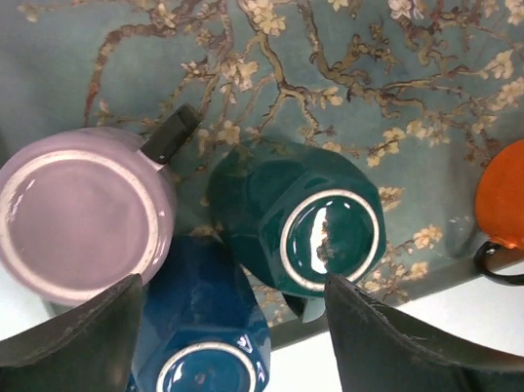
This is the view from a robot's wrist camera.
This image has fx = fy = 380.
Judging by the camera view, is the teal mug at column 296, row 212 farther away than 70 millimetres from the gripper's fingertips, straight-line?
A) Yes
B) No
B) No

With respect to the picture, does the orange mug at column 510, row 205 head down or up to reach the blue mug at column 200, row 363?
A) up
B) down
B) down

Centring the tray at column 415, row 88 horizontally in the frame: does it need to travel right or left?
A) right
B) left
B) left

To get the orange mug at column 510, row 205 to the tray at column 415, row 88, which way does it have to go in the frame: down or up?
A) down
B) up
B) up

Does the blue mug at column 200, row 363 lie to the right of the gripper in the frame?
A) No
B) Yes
A) No

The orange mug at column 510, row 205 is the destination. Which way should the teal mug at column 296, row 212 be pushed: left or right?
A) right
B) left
A) right

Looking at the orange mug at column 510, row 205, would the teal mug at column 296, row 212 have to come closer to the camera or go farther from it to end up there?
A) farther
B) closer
A) farther

